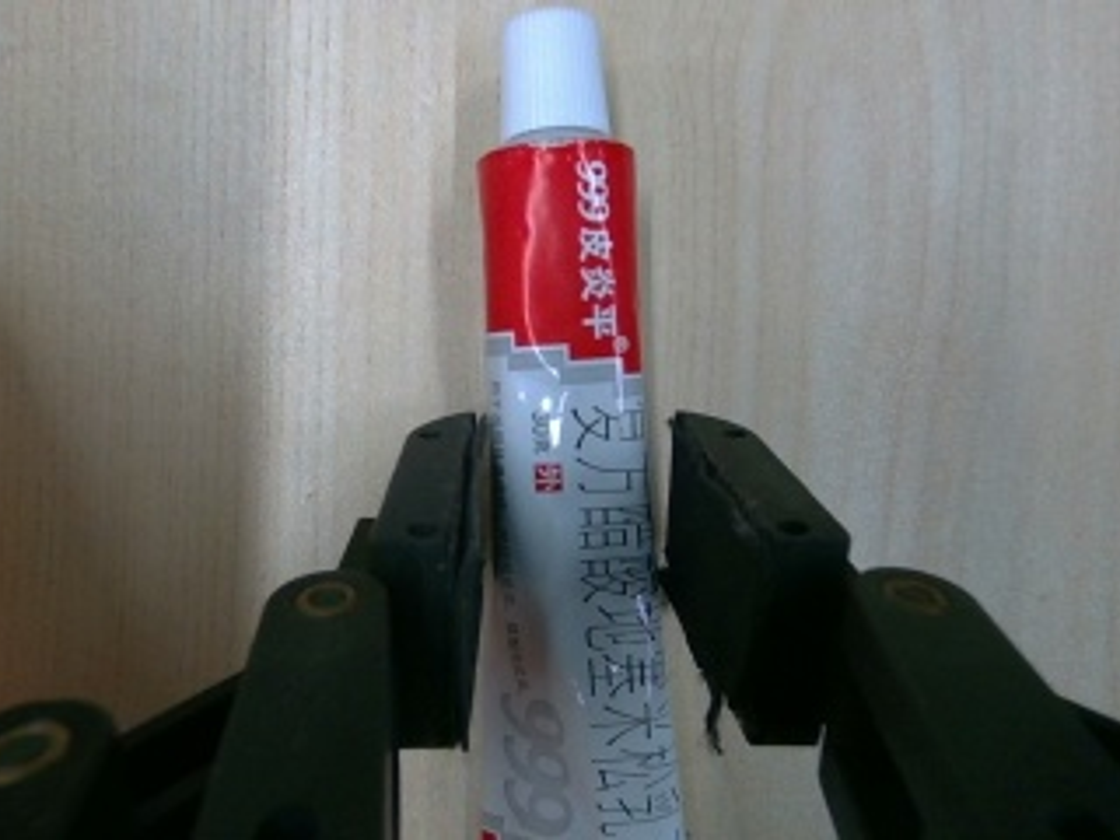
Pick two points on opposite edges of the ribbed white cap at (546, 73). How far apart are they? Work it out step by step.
Real size ≈ 1.2 cm
Endpoints: (505, 76), (599, 70)
Size in the image = √((599 - 505)² + (76 - 70)²) = 94 px
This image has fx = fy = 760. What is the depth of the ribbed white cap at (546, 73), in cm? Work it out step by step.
Distance from the camera = focal length · real size / size in the image = 760 · 1.2 / 94 = 9.7 cm
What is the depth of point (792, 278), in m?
0.115
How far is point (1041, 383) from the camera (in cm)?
11.6
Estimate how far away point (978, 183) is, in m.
0.115
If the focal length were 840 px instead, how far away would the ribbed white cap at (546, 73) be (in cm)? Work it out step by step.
Distance from the camera = focal length · real size / size in the image = 840 · 1.2 / 94 = 10.7 cm
